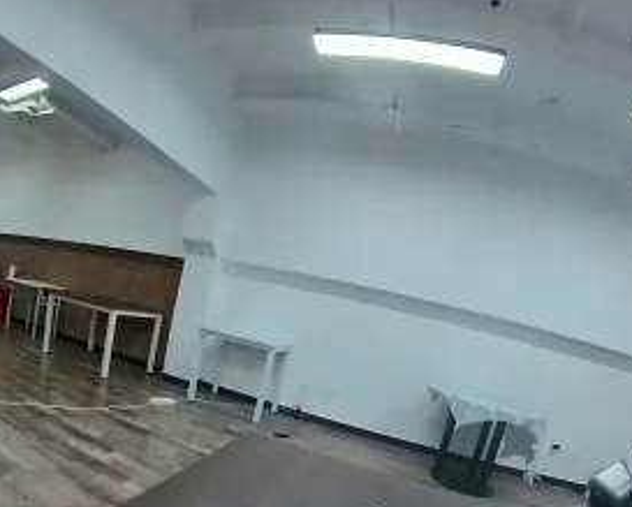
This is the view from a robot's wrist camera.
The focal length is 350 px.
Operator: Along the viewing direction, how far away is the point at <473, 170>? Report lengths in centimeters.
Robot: Estimated at 372.8 cm.
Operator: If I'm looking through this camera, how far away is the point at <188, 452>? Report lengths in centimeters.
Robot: Looks like 214.9 cm.
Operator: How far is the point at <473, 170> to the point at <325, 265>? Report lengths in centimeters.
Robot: Roughly 190.7 cm in a straight line.
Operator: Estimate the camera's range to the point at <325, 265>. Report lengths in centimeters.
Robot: Around 386.1 cm.
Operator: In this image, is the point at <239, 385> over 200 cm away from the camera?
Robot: yes
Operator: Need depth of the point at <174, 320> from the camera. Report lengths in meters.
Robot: Somewhere near 4.070 m.
